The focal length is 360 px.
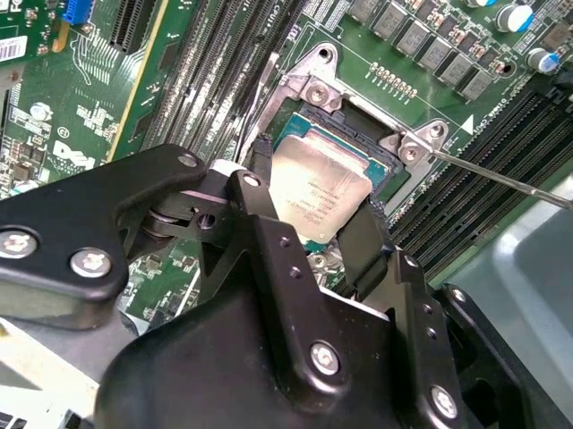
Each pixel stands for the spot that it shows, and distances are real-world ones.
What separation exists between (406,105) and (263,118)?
58mm

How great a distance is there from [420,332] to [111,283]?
0.067 metres

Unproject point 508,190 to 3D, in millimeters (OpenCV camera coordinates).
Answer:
(101, -10, 159)

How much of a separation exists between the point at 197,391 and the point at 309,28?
124mm

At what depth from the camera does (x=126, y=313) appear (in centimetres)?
22.2

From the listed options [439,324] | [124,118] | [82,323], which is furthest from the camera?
[124,118]

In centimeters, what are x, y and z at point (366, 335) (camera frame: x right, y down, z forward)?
(1.9, 2.9, 8.3)

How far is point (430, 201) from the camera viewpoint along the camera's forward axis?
16.2 cm

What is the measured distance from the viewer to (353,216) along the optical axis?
0.154 m

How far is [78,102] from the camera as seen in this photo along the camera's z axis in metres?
0.150

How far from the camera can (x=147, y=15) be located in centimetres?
12.9

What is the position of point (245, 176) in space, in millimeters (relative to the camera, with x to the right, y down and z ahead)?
(-12, -11, 112)

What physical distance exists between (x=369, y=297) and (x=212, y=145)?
90 mm

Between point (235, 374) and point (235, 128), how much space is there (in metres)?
0.112

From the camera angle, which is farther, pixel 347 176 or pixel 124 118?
pixel 347 176

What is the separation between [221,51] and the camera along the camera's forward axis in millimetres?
134

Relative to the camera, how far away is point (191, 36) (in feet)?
0.431

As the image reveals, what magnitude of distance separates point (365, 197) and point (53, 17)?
0.426 feet

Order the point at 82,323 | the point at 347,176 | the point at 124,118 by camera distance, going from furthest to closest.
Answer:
the point at 347,176, the point at 124,118, the point at 82,323

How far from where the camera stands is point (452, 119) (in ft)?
0.473

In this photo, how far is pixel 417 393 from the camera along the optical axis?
66mm

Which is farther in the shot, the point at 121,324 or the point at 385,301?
the point at 385,301
